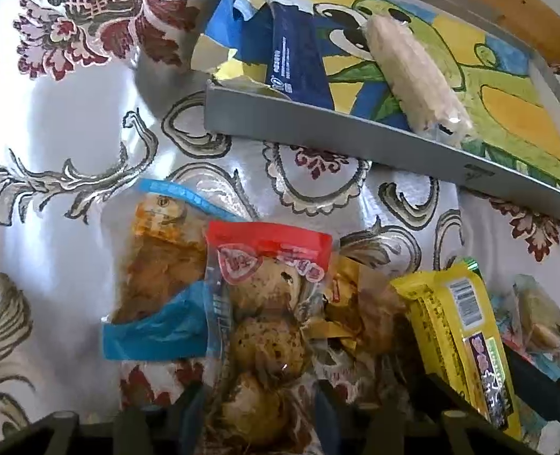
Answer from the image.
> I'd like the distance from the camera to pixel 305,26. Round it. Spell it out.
twenty-seven centimetres
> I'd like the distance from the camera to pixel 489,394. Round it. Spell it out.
sixteen centimetres
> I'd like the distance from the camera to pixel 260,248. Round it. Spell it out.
seventeen centimetres
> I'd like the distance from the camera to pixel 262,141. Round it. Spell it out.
twenty-two centimetres
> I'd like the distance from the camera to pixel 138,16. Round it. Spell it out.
twenty-two centimetres
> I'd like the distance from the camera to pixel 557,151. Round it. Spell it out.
thirty-two centimetres
